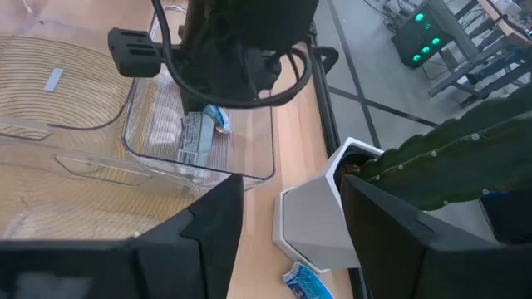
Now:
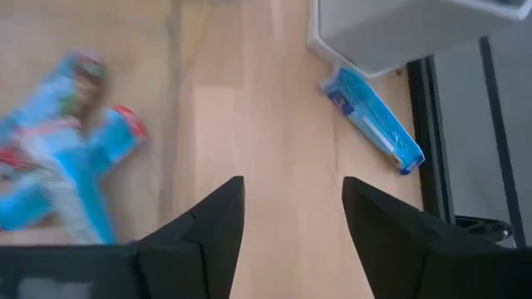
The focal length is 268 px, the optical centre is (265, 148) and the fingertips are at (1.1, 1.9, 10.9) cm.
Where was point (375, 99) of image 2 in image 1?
[327, 294]
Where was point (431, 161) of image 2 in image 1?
out of view
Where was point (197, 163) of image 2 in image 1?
out of view
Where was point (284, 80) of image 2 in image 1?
[254, 272]
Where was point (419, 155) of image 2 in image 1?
out of view
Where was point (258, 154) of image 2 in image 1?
out of view
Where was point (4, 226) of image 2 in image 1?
out of view
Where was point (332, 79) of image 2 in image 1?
[293, 274]
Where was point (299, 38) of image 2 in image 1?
[266, 234]
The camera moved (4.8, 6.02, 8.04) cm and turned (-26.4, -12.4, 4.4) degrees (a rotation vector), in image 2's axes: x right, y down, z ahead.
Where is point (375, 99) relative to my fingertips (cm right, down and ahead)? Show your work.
Same point in image 1: (327, 294)
Lens distortion: small
With the camera's turn undone = (327, 294) rotated by (26.4, 12.4, -4.4) degrees = (387, 156)
Shift in y = 156 - 99 = 57 px
Pixels from centre = 156 - 148 = 8 px
Depth = (focal length × move down - pixels from centre × move ahead) / shift = (268 × 6.02 - 8 × 8.04) / 57 = (1613.36 - 64.32) / 57 = 1549.04 / 57 = 27.2 cm
Right of the camera = (x - centre x) × depth / focal length = (375 - 265) × 27.2 / 268 = 11.2 cm
Down from the camera = (y - centre y) × depth / focal length = (99 - 148) × 27.2 / 268 = -5.0 cm
Offset = (right, down, depth) - fingertips = (11.2, -5.0, 27.2) - (1.1, 1.9, 10.9) = (10.1, -6.9, 16.3) cm
Is that point where the fingertips would close? no
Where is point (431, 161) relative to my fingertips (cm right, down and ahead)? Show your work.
Same point in image 1: out of view, so can't triangulate
Depth ≈ 28.8 cm
Right of the camera ≈ 18.0 cm
Down from the camera ≈ 1.4 cm
Offset = (right, down, depth) - fingertips = (18.0, 1.4, 28.8) - (1.1, 1.9, 10.9) = (16.9, -0.5, 17.9) cm
Is that point where the fingertips would close? no
